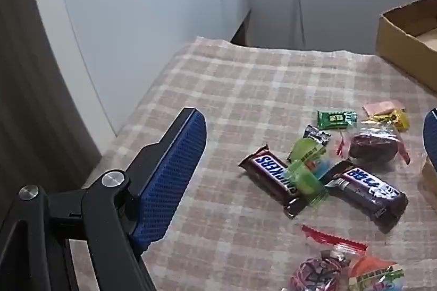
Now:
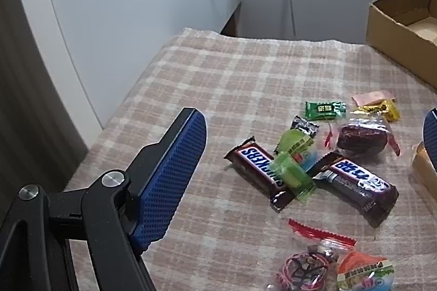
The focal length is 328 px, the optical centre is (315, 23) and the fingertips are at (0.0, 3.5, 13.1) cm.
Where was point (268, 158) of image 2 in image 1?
[282, 166]
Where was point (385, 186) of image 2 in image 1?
[396, 194]
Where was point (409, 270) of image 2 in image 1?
[419, 273]
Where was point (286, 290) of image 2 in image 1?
out of view
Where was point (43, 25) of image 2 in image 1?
[58, 32]
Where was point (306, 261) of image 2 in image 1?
[320, 265]
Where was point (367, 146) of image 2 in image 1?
[378, 154]
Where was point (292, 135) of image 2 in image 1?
[304, 144]
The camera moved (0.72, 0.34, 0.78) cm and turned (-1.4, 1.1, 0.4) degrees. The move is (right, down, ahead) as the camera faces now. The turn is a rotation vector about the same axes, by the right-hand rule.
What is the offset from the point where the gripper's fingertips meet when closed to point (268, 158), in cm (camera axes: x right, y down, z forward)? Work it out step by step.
Same point in image 1: (282, 166)
Lens distortion: too large to triangulate
Depth by eye ≈ 28.0 cm
Right of the camera ≈ -4.3 cm
Down from the camera ≈ 12.4 cm
From the fingertips = (right, down, depth) - fingertips = (-4.3, 12.4, 28.0) - (0.0, 3.5, 13.1) = (-4.3, 8.9, 14.9) cm
If I closed now, would that point be between the fingertips? no
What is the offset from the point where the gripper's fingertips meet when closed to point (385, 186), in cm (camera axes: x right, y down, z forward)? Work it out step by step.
Same point in image 1: (396, 194)
Lens distortion: too large to triangulate
Depth by eye ≈ 25.4 cm
Right of the camera ≈ 6.1 cm
Down from the camera ≈ 14.1 cm
From the fingertips = (right, down, depth) - fingertips = (6.1, 14.1, 25.4) - (0.0, 3.5, 13.1) = (6.1, 10.6, 12.3) cm
If I closed now, would that point be between the fingertips? no
